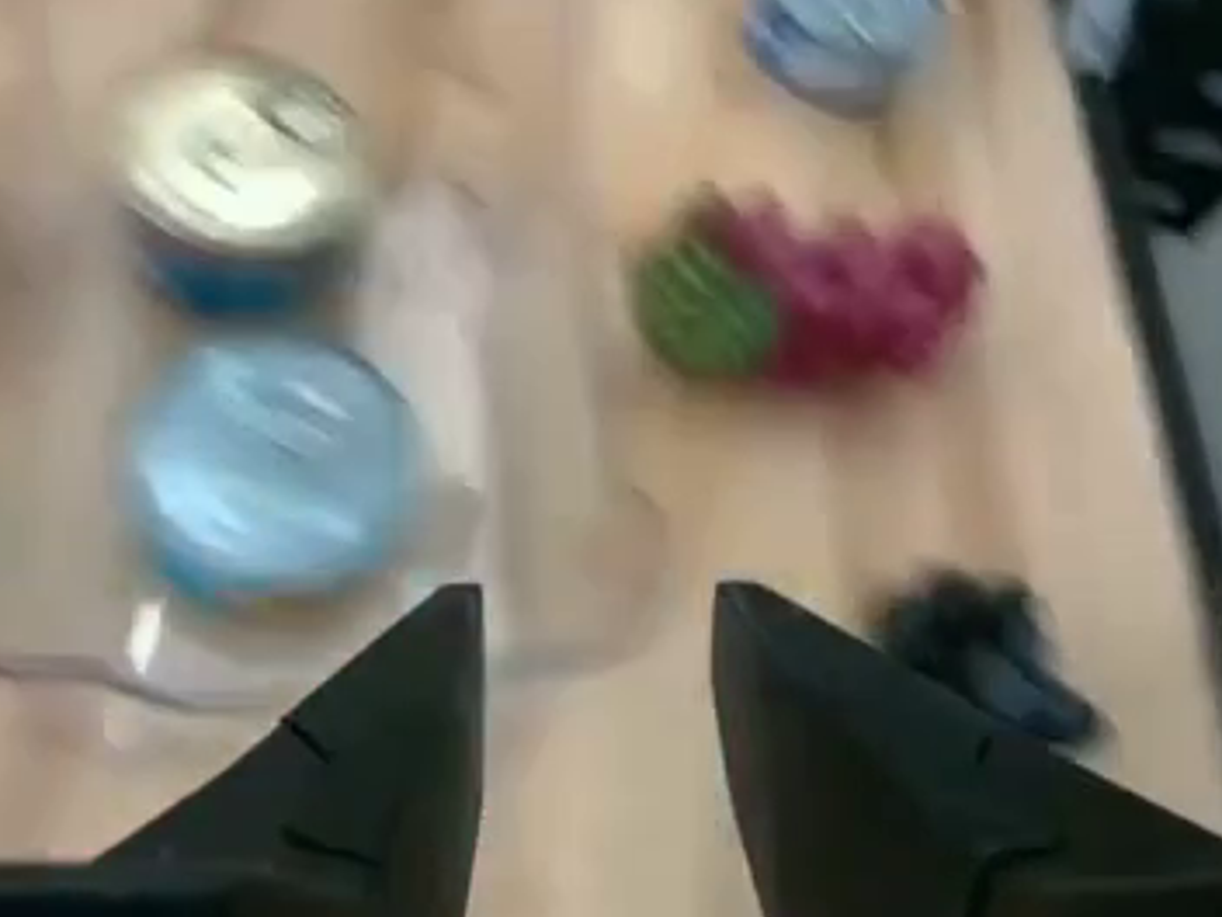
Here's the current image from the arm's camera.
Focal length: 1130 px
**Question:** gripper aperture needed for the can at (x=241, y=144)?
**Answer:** 3.2 in

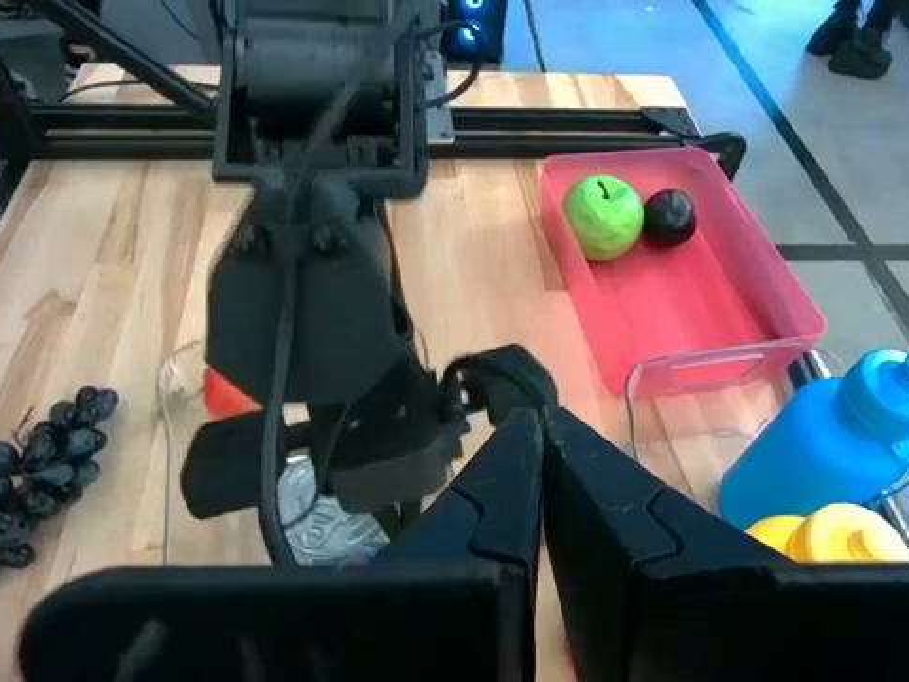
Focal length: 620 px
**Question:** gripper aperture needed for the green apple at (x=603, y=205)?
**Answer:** 2.8 in

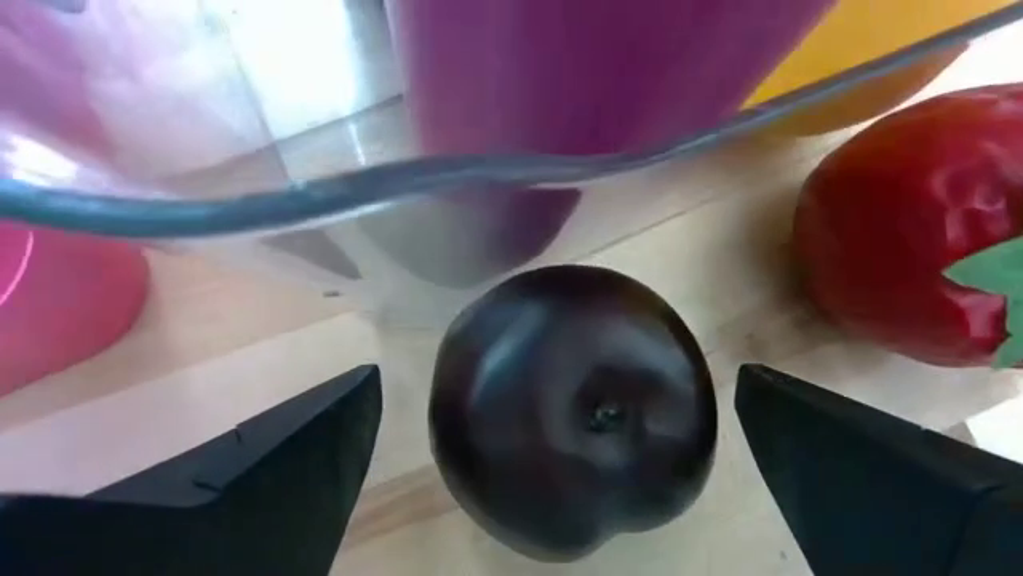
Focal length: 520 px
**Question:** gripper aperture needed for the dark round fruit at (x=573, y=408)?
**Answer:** 2.0 in

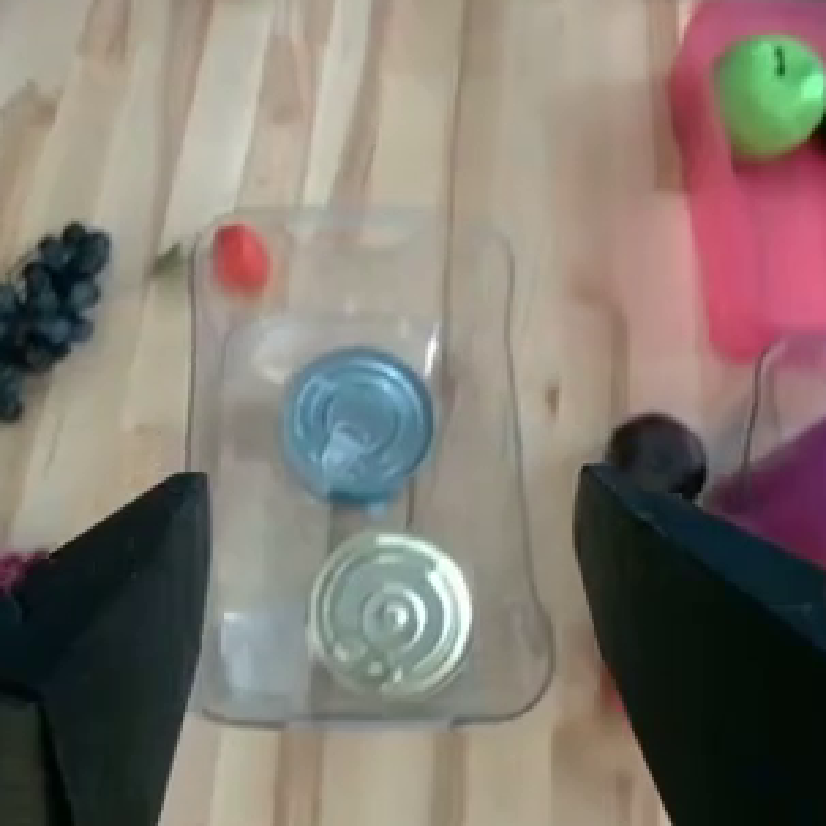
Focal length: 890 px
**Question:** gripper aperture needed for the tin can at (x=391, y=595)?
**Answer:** 3.2 in

